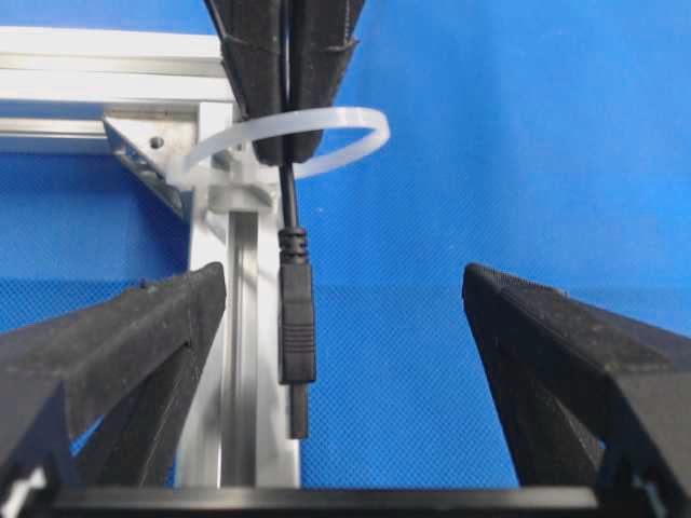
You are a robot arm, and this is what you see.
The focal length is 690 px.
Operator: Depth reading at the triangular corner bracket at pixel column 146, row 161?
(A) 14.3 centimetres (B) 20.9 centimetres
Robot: (B) 20.9 centimetres
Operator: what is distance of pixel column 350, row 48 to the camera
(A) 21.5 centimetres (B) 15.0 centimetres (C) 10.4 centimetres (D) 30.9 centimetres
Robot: (B) 15.0 centimetres
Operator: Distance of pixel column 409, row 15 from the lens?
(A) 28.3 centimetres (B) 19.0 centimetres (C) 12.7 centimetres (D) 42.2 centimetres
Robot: (A) 28.3 centimetres
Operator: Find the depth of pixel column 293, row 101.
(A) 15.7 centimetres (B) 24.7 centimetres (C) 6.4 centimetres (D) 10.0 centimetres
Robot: (A) 15.7 centimetres
